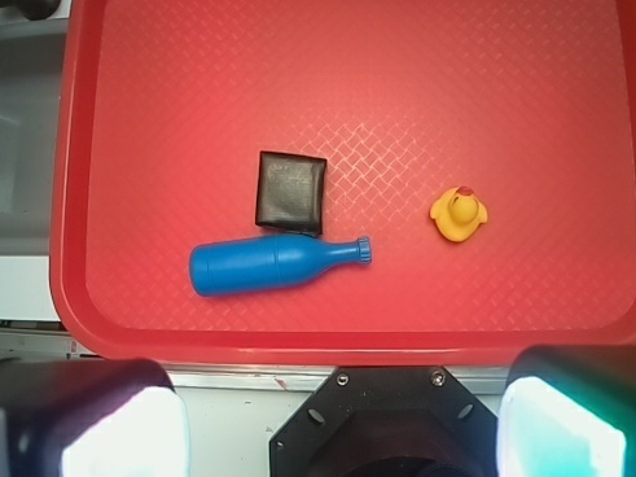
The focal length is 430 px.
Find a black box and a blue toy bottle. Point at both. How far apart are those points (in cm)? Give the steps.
Black box: at (292, 193), depth: about 27.3 cm
Blue toy bottle: at (270, 262), depth: about 26.2 cm
Offset across the image: about 4.5 cm
Depth offset = 27.3 - 26.2 = 1.1 cm
Distance = sqrt(offset across the image^2 + depth offset^2) = sqrt(4.5^2 + 1.1^2) = 4.6 cm
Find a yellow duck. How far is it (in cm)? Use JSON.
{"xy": [457, 214], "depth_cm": 26.7}
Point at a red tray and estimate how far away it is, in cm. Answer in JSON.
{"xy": [363, 341], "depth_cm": 27.2}
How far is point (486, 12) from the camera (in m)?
0.30
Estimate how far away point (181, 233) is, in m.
0.29
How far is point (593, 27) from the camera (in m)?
0.29
